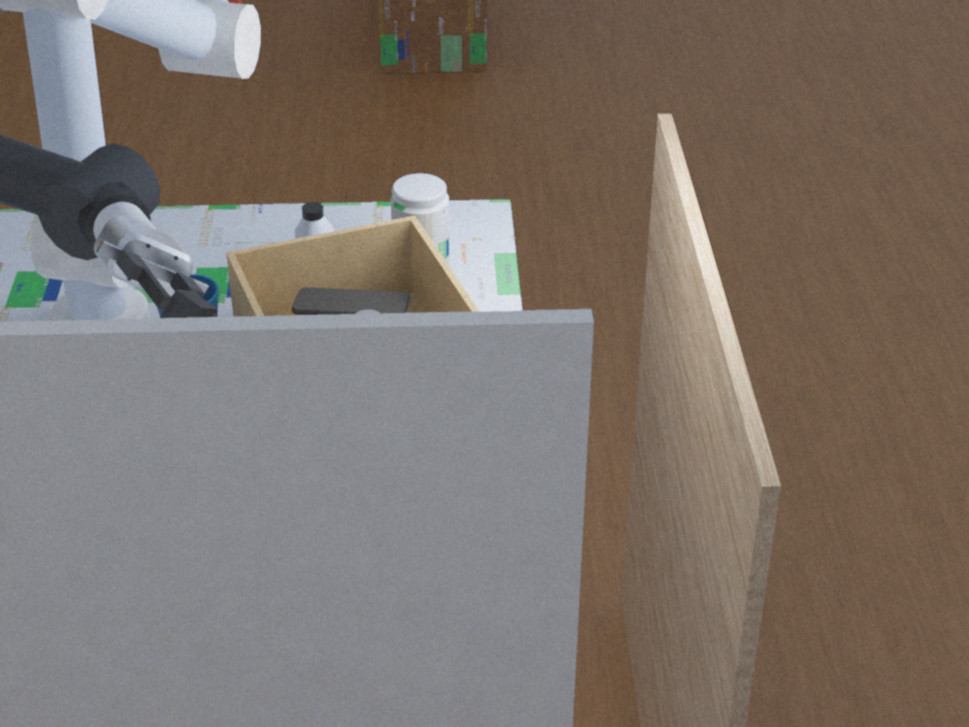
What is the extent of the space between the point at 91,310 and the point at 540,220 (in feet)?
6.945

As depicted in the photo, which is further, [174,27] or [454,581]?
[174,27]

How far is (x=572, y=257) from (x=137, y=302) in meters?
1.929

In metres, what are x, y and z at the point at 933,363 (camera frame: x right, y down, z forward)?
(1.006, 0.001, 3.572)

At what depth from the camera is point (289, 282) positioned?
2.127 meters

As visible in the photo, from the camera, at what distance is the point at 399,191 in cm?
216.3

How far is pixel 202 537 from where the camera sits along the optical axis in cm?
147.0

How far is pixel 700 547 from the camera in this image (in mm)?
2072

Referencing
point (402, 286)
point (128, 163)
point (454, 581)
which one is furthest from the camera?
point (402, 286)

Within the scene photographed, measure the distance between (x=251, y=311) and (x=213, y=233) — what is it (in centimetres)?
39.2

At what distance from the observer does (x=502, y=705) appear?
1622mm

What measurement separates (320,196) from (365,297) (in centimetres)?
212.5

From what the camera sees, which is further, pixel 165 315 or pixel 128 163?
pixel 128 163

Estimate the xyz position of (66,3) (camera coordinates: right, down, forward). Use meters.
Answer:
(-0.481, -0.414, 1.834)

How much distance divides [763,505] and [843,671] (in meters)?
1.243

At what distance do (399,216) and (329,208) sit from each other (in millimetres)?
263

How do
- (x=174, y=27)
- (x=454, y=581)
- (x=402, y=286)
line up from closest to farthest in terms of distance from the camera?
(x=454, y=581) < (x=174, y=27) < (x=402, y=286)

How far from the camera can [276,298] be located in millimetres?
2135

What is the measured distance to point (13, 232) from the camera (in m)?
2.343

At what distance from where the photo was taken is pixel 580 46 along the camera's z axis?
4.901 meters

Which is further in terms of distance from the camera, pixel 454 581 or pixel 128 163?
pixel 128 163

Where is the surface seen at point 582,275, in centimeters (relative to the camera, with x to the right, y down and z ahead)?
(23.7, -21.2, 386.0)

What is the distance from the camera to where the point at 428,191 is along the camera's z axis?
85.17 inches
